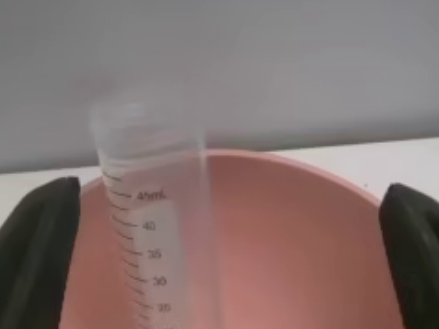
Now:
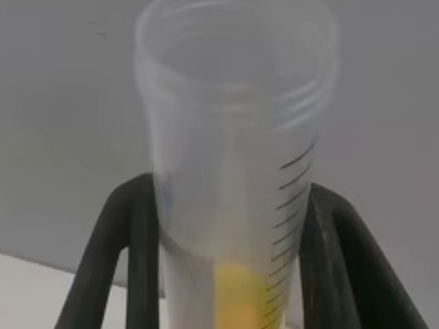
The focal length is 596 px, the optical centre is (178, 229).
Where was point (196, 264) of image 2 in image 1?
moved
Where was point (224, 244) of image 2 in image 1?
moved
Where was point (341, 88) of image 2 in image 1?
out of view
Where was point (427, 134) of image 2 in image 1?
out of view
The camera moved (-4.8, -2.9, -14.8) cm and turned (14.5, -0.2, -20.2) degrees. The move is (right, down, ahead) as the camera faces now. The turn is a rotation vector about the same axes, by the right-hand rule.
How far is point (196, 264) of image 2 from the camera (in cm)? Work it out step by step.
Match in image 1: it moved, so can't triangulate
Depth ≈ 12.0 cm
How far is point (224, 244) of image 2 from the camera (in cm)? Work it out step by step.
Match in image 1: it moved, so can't triangulate
Depth ≈ 11.5 cm
